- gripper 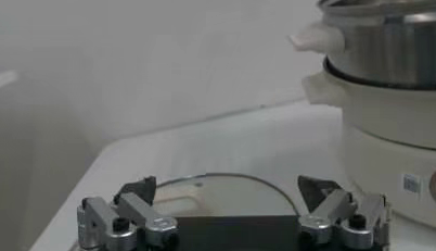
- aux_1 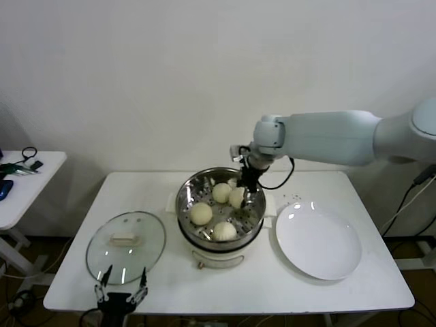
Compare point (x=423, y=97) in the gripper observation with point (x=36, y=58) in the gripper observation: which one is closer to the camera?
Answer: Point (x=423, y=97) in the gripper observation
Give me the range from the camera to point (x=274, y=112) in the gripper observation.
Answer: 28.1 inches
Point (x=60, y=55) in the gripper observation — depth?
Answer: 28.3 inches
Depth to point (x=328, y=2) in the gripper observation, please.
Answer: 16.9 inches
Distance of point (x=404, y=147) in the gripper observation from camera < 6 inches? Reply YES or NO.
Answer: NO
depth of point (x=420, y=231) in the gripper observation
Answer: 13.9 inches
